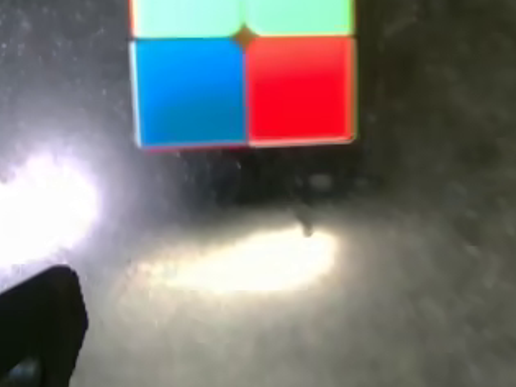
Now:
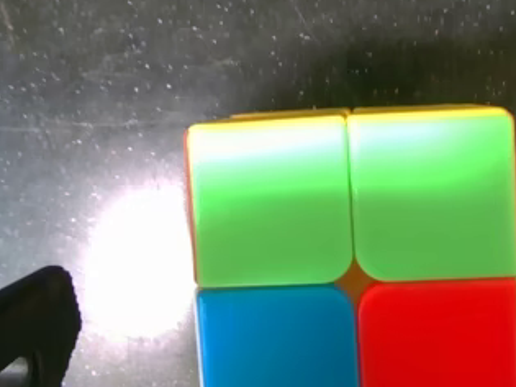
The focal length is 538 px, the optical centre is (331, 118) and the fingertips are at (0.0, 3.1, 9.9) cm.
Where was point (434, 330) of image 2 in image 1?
[296, 70]
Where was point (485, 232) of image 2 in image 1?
[331, 5]
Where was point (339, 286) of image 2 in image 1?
[233, 39]
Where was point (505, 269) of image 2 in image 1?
[343, 30]
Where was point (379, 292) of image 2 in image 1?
[259, 43]
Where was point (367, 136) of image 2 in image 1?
out of view
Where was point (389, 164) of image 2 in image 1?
out of view
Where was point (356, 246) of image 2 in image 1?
[246, 13]
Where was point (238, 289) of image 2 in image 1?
[163, 39]
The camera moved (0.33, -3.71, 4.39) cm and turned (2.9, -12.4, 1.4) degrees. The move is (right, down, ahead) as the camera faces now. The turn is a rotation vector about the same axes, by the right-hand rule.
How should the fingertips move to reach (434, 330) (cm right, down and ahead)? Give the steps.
Match in image 1: (296, 70)
Lens distortion: small
With the camera's turn undone = (296, 70) rotated by (-2.9, 12.4, -1.4) degrees = (412, 97)
Disparity in y = 97 − 330 = -233 px
Pixels from centre = 97 − 118 = -21 px
Depth = (focal length × move down − pixels from centre × move ahead) ÷ disparity = (538 × (-3.71) − (-21) × 4.39) ÷ (-233) = (-1995.98 − (-92.19)) ÷ (-233) = -1903.79 ÷ (-233) = 8.2 cm
Right of the camera = (x − centre x) × depth ÷ focal length = (434 − 331) × 8.2 ÷ 538 = 1.6 cm
Down from the camera = (y − centre y) × depth ÷ focal length = (330 − 118) × 8.2 ÷ 538 = 3.2 cm
Offset = (right, down, depth) − fingertips = (1.6, 3.2, 8.2) − (0.0, 3.1, 9.9) = (1.6, 0.1, -1.7) cm
If I closed now, would that point be between the fingertips? yes
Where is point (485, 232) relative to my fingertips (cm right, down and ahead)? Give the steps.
Match in image 1: (331, 5)
Lens distortion: small
With the camera's turn undone = (331, 5) rotated by (-2.9, 12.4, -1.4) degrees = (446, 30)
Disparity in y = 30 − 232 = -202 px
Pixels from centre = 30 − 118 = -88 px
Depth = (focal length × move down − pixels from centre × move ahead) ÷ disparity = (538 × (-3.71) − (-88) × 4.39) ÷ (-202) = (-1995.98 − (-386.32)) ÷ (-202) = -1609.66 ÷ (-202) = 8.0 cm
Right of the camera = (x − centre x) × depth ÷ focal length = (485 − 331) × 8.0 ÷ 538 = 2.3 cm
Down from the camera = (y − centre y) × depth ÷ focal length = (232 − 118) × 8.0 ÷ 538 = 1.7 cm
Offset = (right, down, depth) − fingertips = (2.3, 1.7, 8.0) − (0.0, 3.1, 9.9) = (2.3, -1.4, -1.9) cm
If I closed now, would that point be between the fingertips? no
